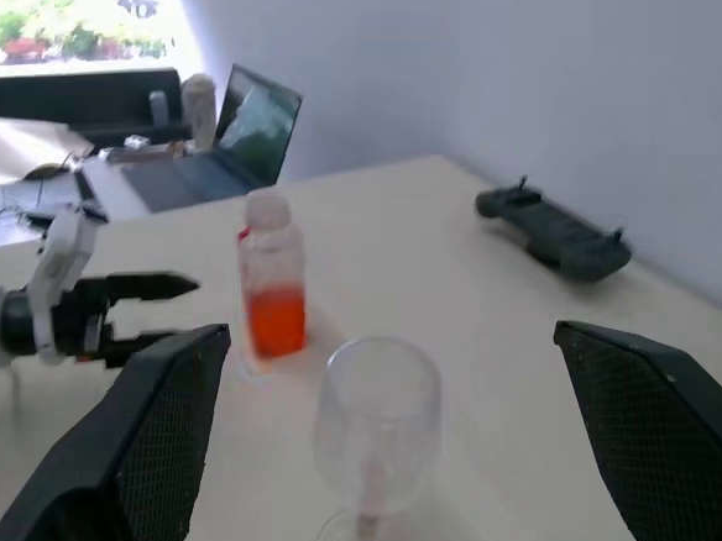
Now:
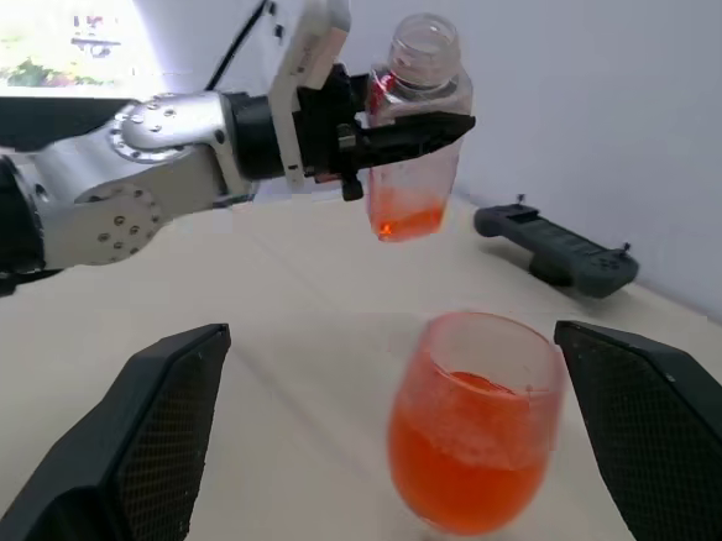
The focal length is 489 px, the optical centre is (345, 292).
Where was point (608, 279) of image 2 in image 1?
[602, 267]
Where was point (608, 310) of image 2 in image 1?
[601, 294]
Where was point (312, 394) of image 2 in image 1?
[303, 377]
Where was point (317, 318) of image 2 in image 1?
[317, 304]
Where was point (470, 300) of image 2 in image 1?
[464, 285]
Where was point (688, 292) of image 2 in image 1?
[688, 275]
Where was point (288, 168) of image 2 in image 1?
moved
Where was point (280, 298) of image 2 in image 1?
hidden
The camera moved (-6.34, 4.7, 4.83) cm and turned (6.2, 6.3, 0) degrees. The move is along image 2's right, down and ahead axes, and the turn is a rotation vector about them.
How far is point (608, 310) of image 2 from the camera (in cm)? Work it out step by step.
Match in image 1: (601, 294)
Lens distortion: small
Corrected for the turn = (601, 294) rotated by (-6.2, -6.3, 0) degrees = (537, 346)
Disparity in x = 537 - 608 = -71 px
Pixels from centre = 537 - 345 = 192 px
Depth = (focal length * move right - pixels from centre * move ahead) / disparity = (489 * (-6.34) - 192 * 4.83) / (-71) = (-3100.26 - 927.36) / (-71) = -4027.62 / (-71) = 56.7 cm
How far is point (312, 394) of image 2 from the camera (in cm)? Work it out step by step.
Match in image 1: (303, 377)
Lens distortion: small
Corrected for the turn = (303, 377) rotated by (-6.2, -6.3, 0) degrees = (246, 435)
Disparity in x = 246 - 312 = -66 px
Pixels from centre = 246 - 345 = -99 px
Depth = (focal length * move right - pixels from centre * move ahead) / disparity = (489 * (-6.34) - (-99) * 4.83) / (-66) = (-3100.26 - (-478.17)) / (-66) = -2622.09 / (-66) = 39.7 cm
